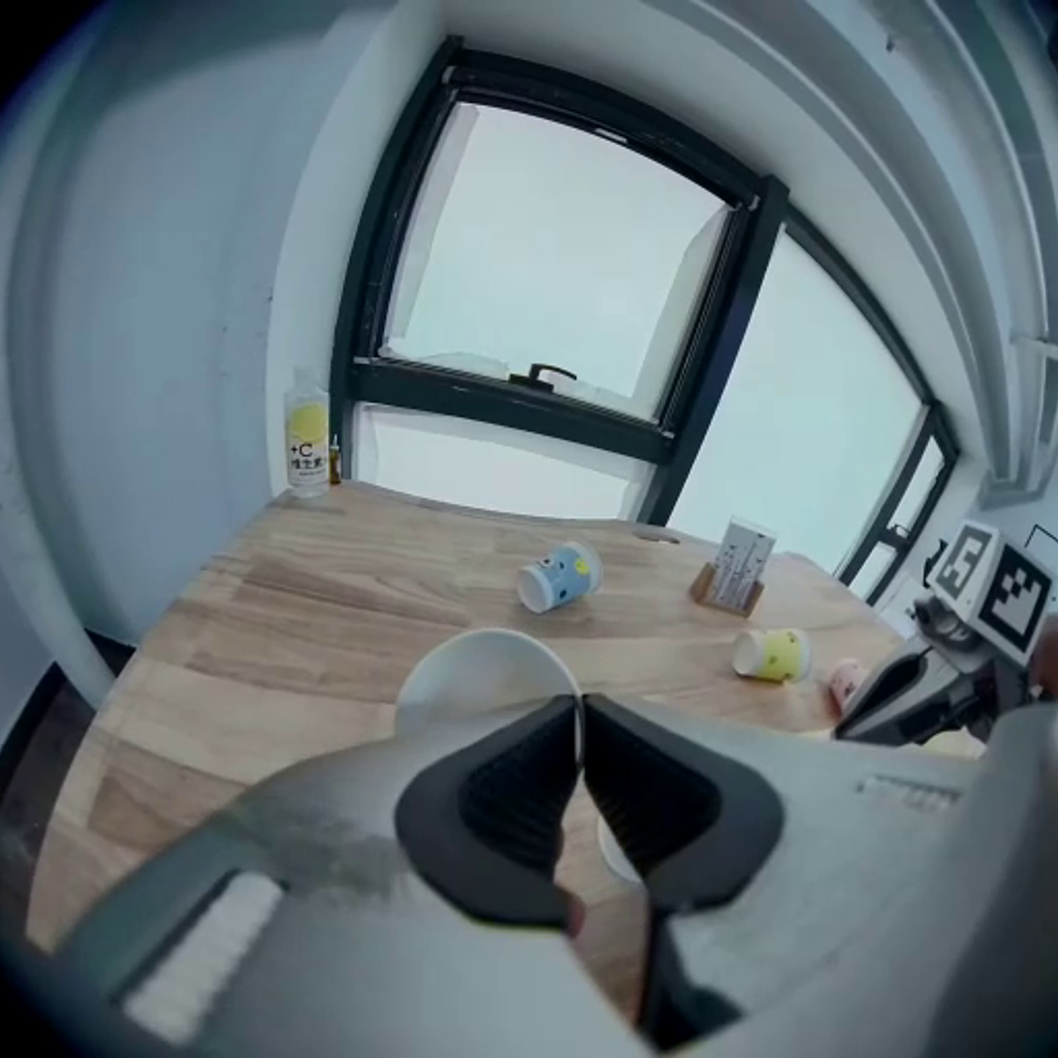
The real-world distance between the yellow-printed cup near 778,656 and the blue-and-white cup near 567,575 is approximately 26.9 cm.
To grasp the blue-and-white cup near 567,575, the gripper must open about 5.8 cm.
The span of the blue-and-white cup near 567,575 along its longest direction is 9.9 cm.
